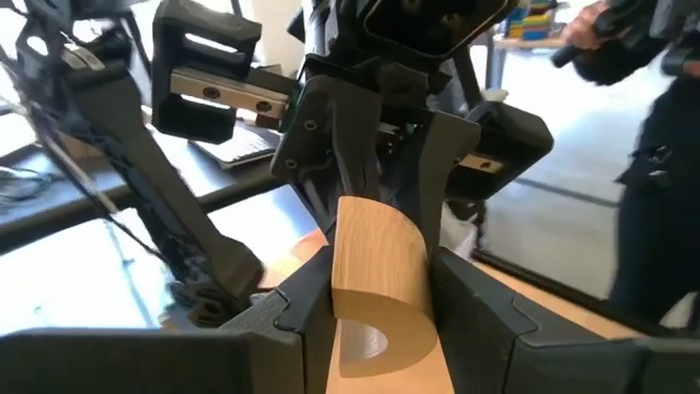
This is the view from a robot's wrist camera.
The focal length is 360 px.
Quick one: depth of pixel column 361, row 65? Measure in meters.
about 0.167 m

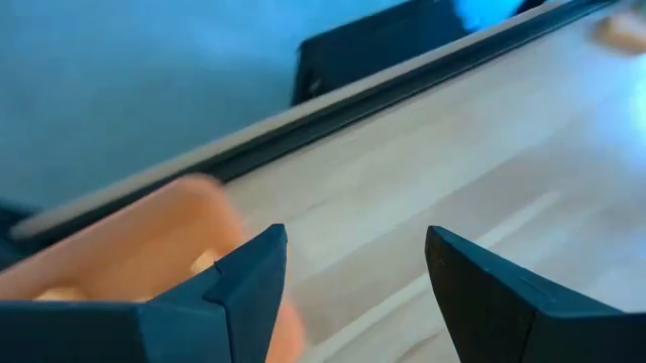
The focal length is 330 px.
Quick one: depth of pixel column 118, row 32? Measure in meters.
about 1.121 m

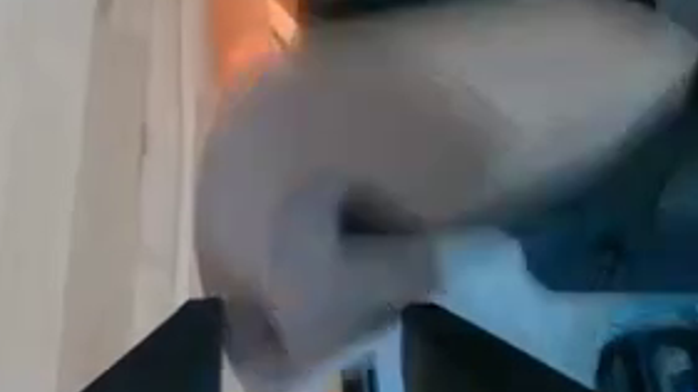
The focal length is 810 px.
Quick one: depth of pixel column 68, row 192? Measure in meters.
about 0.491 m

